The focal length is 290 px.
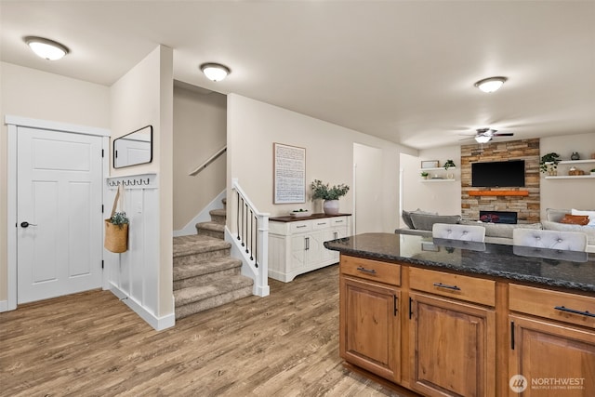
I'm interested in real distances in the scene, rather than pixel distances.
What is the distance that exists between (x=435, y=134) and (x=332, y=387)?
6.42 meters

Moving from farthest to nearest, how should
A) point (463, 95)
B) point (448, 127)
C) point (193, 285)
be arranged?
1. point (448, 127)
2. point (463, 95)
3. point (193, 285)

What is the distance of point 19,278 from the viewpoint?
325 cm

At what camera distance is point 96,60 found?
10.0ft

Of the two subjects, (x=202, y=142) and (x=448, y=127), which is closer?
(x=202, y=142)

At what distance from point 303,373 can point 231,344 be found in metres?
0.73

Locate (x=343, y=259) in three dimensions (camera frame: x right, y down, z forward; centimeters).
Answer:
(33, 44, 212)

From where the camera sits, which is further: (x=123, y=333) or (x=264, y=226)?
(x=264, y=226)

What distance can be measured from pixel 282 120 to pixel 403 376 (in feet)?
12.8

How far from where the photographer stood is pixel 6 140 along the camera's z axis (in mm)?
3131

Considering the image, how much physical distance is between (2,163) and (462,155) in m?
9.68

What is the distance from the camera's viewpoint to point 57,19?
91.9 inches

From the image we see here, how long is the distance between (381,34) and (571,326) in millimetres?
2407

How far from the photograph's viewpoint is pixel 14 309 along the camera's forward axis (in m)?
3.17

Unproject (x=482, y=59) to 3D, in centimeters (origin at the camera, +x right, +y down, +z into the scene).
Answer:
(190, -143, 300)

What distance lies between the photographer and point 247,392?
75.5 inches

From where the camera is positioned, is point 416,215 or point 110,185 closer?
point 110,185

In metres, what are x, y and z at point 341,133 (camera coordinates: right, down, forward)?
(0.91, -1.34, 6.04)

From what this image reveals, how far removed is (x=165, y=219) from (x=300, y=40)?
210cm

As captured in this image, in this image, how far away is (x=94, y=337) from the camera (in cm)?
260

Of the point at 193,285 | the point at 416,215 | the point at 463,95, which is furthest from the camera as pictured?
the point at 416,215

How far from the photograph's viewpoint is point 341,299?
2.14m

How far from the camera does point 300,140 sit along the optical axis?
5105 mm
